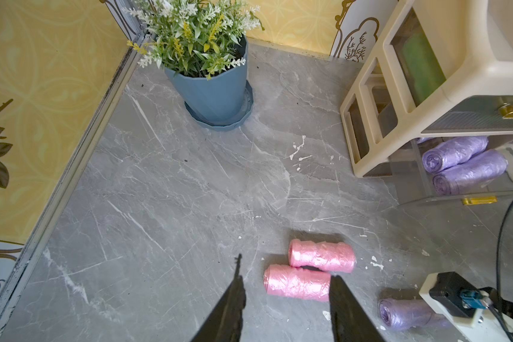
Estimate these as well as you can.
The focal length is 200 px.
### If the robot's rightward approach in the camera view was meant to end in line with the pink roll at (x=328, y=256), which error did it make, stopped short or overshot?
Stopped short

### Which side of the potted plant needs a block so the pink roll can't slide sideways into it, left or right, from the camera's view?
Right

